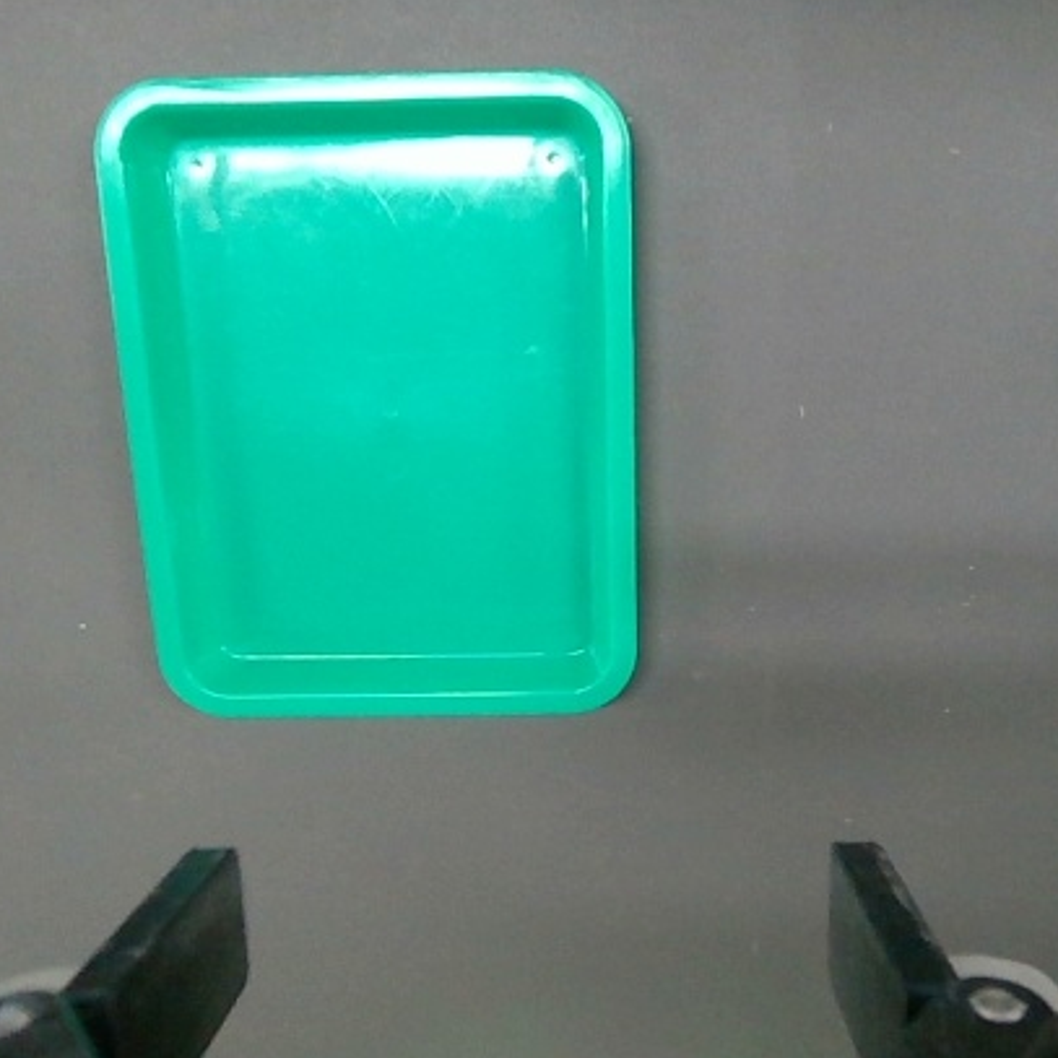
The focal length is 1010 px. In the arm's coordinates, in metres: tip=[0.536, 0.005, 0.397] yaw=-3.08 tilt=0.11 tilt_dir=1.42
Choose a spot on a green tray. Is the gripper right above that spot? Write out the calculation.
Green tray: at (365, 391)
Going straight down, the gripper lands at: (601, 504)
Gap right in the image ~ -0.128 m
Gap up in the image ~ 0.062 m
Image right, in the arm's axes = (cos(yaw), sin(yaw)) = (cos(-3.08), sin(-3.08)) = (-0.998, -0.062)
Image up, in the arm's axes = (-sin(yaw), cos(yaw)) = (0.062, -0.998)
Move = gap right * image right + gap up * image up = -0.128 * (-0.998, -0.062) + 0.062 * (0.062, -0.998) = (0.132, -0.054) m
New position = tip + move = (0.536, 0.005) + (0.132, -0.054) = (0.668, -0.049) m
Distance to move = sqrt(0.132**2 + (-0.054)**2) = 0.143 m
Lined up (within 0.02 m)? 0.143 >= 0.02, so no
